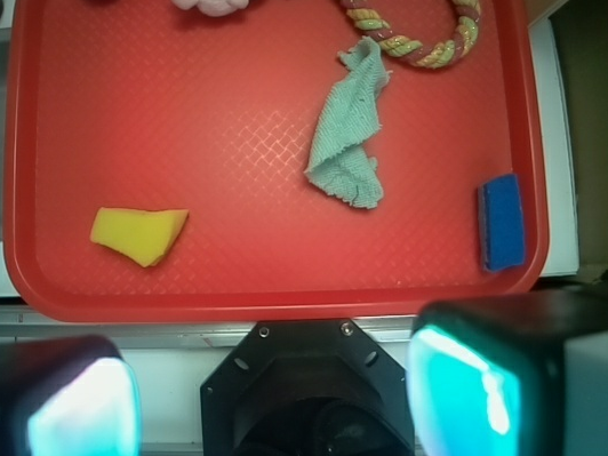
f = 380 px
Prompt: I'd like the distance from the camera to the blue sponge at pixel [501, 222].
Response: ~10.8 in

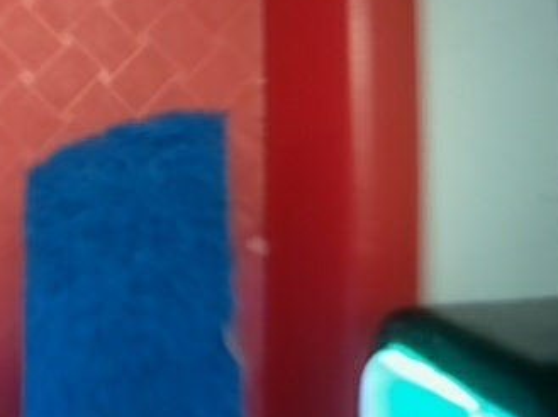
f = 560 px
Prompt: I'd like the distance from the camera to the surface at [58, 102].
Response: ~2.8 in

